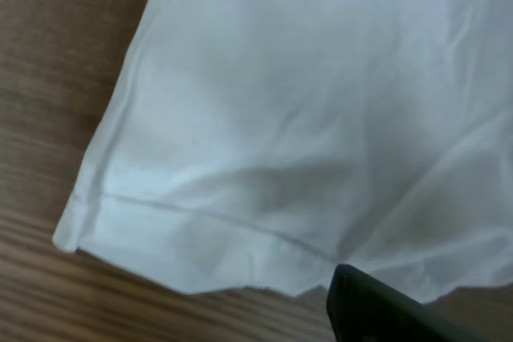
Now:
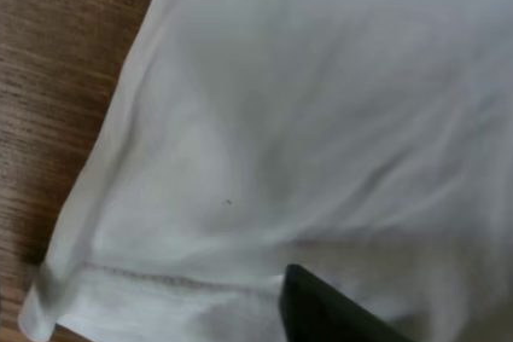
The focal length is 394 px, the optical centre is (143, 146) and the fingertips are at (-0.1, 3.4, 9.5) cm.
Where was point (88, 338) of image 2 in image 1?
[101, 259]
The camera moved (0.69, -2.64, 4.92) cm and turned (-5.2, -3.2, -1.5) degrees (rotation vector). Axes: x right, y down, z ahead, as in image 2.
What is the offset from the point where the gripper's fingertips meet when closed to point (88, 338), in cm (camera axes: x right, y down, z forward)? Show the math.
In image 1: (101, 259)
Lens distortion: small
With the camera's turn undone = (101, 259) rotated by (5.2, 3.2, 1.5) degrees = (121, 220)
Shift in y = 220 − 338 = -118 px
Pixels from centre = 220 − 146 = 74 px
Depth = (focal length × move down − pixels from centre × move ahead) / shift = (394 × (-2.64) − 74 × 4.92) / (-118) = (-1040.16 − 364.08) / (-118) = -1404.24 / (-118) = 11.9 cm
Right of the camera = (x − centre x) × depth / focal length = (88 − 143) × 11.9 / 394 = -1.7 cm
Down from the camera = (y − centre y) × depth / focal length = (338 − 146) × 11.9 / 394 = 5.8 cm
Offset = (right, down, depth) − fingertips = (-1.7, 5.8, 11.9) − (-0.1, 3.4, 9.5) = (-1.6, 2.4, 2.4) cm
If I closed now, would that point be between the fingertips? no
